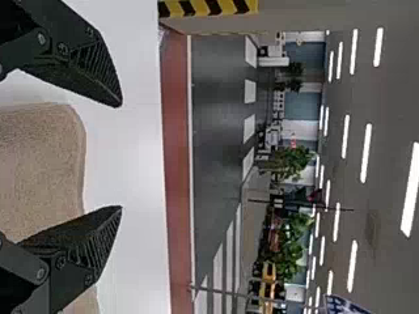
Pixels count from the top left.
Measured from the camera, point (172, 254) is 308.1 cm away.
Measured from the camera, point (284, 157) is 925.1 cm away.
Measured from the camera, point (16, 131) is 24.6 cm away.
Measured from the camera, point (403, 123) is 402.0 cm away.
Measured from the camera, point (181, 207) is 319.5 cm away.
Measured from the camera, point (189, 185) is 335.5 cm away.
